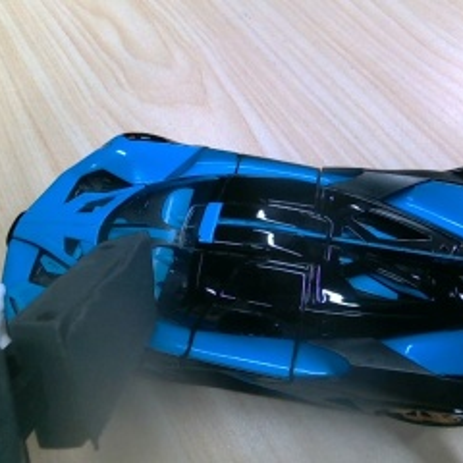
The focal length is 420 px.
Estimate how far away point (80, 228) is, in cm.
11.2
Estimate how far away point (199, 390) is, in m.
0.11
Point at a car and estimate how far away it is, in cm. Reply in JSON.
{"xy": [319, 265], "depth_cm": 9.8}
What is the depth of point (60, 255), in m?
0.10
